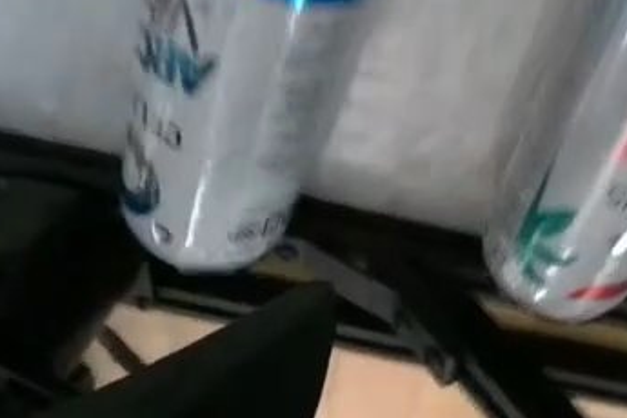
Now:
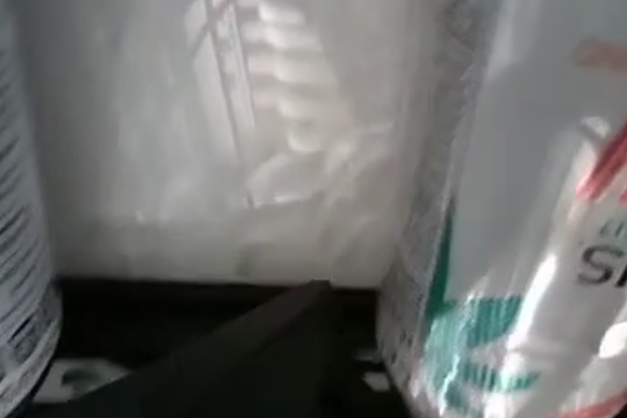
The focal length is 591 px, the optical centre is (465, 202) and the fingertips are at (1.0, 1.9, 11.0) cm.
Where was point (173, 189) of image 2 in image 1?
[365, 148]
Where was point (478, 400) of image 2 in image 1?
[543, 272]
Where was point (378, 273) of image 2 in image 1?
[480, 220]
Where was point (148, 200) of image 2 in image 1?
[349, 152]
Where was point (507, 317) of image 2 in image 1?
[568, 221]
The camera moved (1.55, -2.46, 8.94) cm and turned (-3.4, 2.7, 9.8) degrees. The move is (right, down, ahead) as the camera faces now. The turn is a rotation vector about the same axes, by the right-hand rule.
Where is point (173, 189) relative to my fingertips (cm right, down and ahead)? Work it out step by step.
Same point in image 1: (365, 148)
Lens distortion: small
Without the rotation = (365, 148) rotated by (3.4, -2.7, -9.8) degrees = (325, 132)
Disparity in x = 325 - 173 = 152 px
Pixels from centre = 325 - 465 = -140 px
Depth = (focal length × move right - pixels from centre × move ahead) / disparity = (591 × 1.55 - (-140) × 8.94) / 152 = (916.05 - (-1251.6)) / 152 = 2167.65 / 152 = 14.3 cm
Right of the camera = (x - centre x) × depth / focal length = (173 - 465) × 14.3 / 591 = -7.1 cm
Down from the camera = (y - centre y) × depth / focal length = (189 - 202) × 14.3 / 591 = -0.3 cm
Offset = (right, down, depth) - fingertips = (-7.1, -0.3, 14.3) - (1.0, 1.9, 11.0) = (-8.1, -2.2, 3.3) cm
Between the fingers? no
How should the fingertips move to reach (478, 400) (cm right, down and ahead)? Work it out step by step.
Same point in image 1: (543, 272)
Lens distortion: small
Without the rotation = (543, 272) rotated by (3.4, -2.7, -9.8) degrees = (522, 225)
Disparity in y = 225 - 400 = -175 px
Pixels from centre = 225 - 202 = 23 px
Depth = (focal length × move down - pixels from centre × move ahead) / disparity = (591 × (-2.46) - 23 × 8.94) / (-175) = (-1453.86 - 205.62) / (-175) = -1659.48 / (-175) = 9.5 cm
Right of the camera = (x - centre x) × depth / focal length = (478 - 465) × 9.5 / 591 = 0.2 cm
Down from the camera = (y - centre y) × depth / focal length = (400 - 202) × 9.5 / 591 = 3.2 cm
Offset = (right, down, depth) - fingertips = (0.2, 3.2, 9.5) - (1.0, 1.9, 11.0) = (-0.8, 1.3, -1.5) cm
Between the fingers? yes
